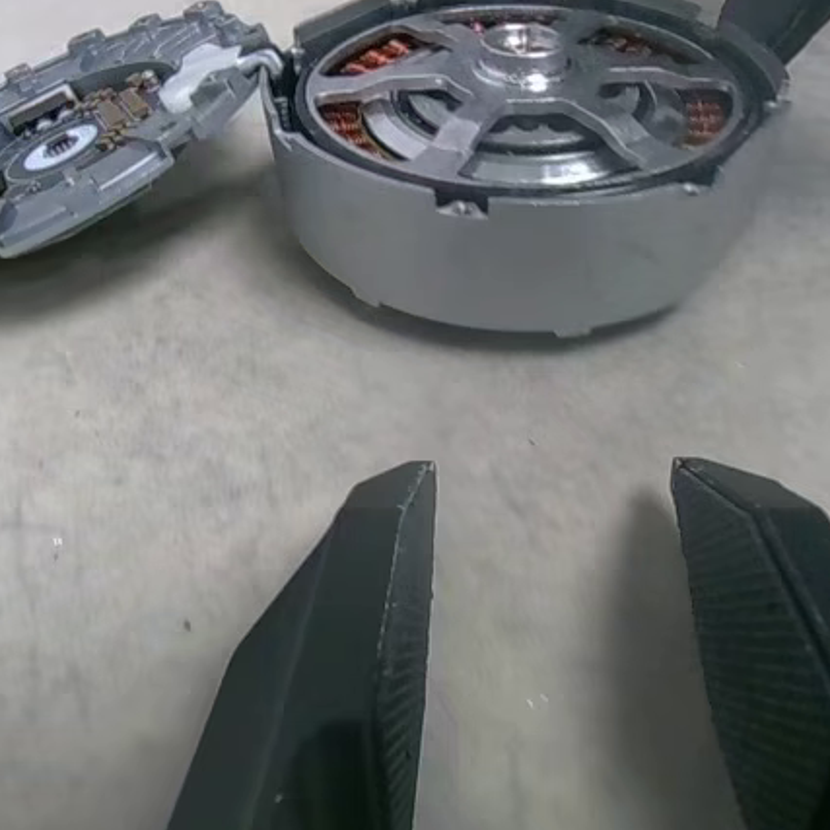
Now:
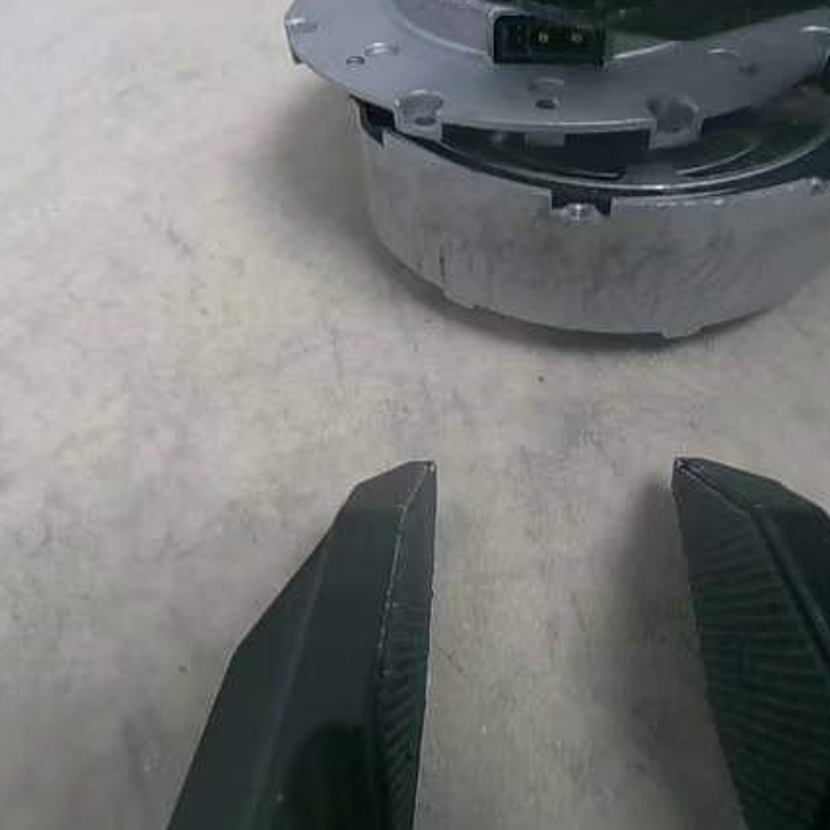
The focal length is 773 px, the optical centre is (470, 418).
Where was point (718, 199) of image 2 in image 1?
moved
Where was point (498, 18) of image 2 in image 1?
moved
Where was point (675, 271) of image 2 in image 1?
moved
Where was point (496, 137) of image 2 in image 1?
moved
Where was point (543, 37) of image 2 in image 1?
moved
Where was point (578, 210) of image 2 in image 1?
moved
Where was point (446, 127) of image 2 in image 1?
moved
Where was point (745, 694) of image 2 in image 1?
on the gripper
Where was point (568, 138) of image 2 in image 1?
moved
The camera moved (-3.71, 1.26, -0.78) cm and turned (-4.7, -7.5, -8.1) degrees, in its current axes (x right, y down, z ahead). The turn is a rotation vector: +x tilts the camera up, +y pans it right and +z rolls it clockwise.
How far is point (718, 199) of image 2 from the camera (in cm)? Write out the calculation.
In image 1: it moved, so can't triangulate
Estimated depth ≈ 9.4 cm
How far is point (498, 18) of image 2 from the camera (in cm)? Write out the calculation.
In image 1: it moved, so can't triangulate
Estimated depth ≈ 10.1 cm
